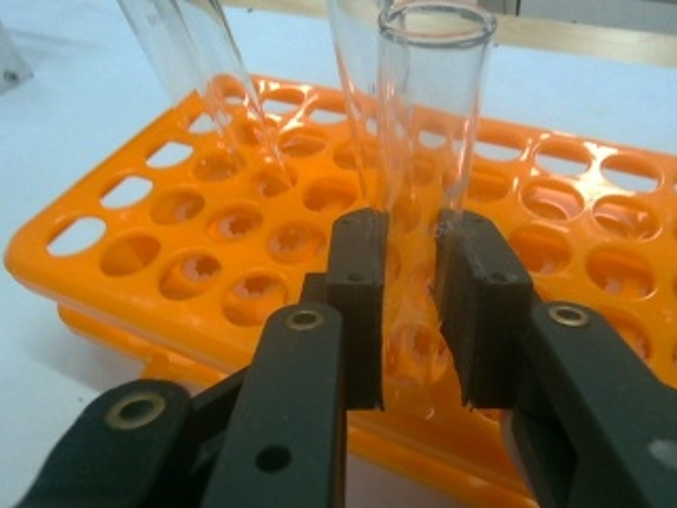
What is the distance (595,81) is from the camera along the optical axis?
0.27 metres

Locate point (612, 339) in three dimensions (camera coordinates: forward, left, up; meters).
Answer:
(0.065, -0.041, -0.013)

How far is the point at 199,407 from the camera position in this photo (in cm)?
6.7

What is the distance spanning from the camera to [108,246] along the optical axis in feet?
0.48

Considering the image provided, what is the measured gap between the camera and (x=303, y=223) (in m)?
0.14

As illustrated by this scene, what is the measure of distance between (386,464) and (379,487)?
3.1 centimetres

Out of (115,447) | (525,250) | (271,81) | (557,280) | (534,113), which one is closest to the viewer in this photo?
(115,447)

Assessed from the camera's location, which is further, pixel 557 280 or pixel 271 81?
pixel 271 81

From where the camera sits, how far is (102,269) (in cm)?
14.1

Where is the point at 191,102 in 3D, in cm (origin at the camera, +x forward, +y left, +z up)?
(19.2, 5.9, 6.2)

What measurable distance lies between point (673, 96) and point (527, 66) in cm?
8.7

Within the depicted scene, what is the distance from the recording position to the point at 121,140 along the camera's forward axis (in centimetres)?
27.3

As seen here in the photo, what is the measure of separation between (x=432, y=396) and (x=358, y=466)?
0.214 ft

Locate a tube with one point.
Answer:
[432, 128]

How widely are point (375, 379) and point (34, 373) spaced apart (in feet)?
0.50

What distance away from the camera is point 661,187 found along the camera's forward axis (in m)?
0.14

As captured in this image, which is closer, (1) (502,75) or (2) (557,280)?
(2) (557,280)

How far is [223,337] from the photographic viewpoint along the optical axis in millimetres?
121
